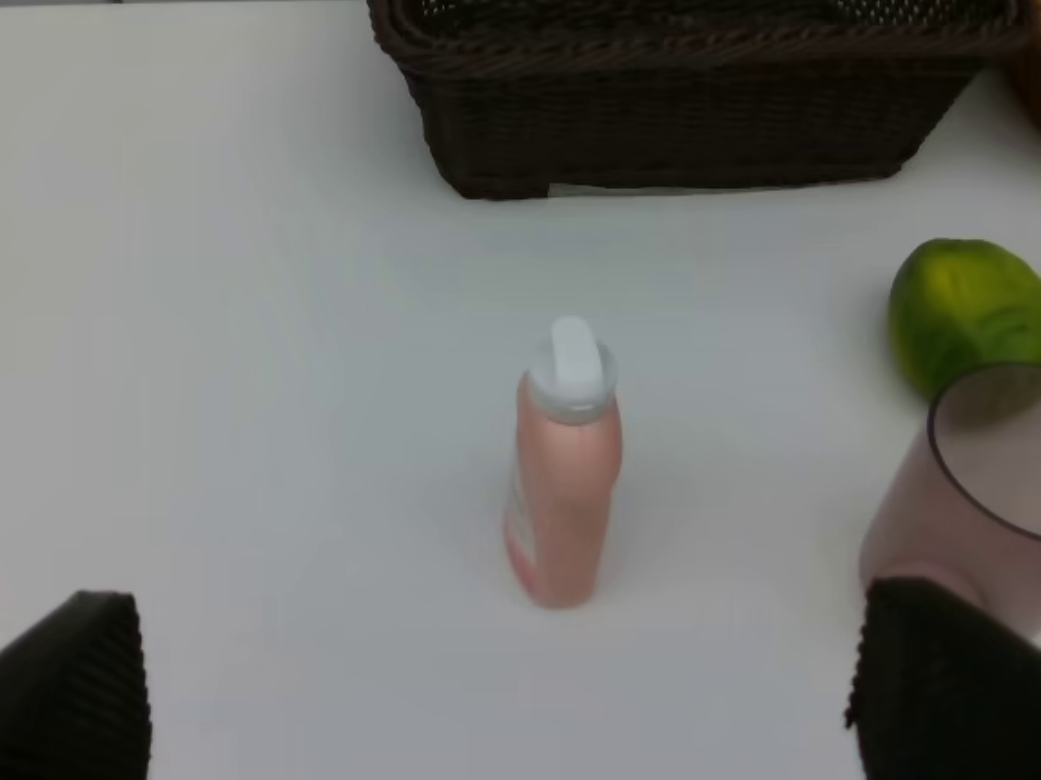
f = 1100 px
Q1. what depth is the dark brown basket at
Use mm. Digits only.
A1. 486

Q2. In the real world, how wide is the pink white-capped bottle, in mm? Digits only.
A2. 34

Q3. Tell me which of the green fruit and the pink white-capped bottle is more distant from the lens.
A3. green fruit

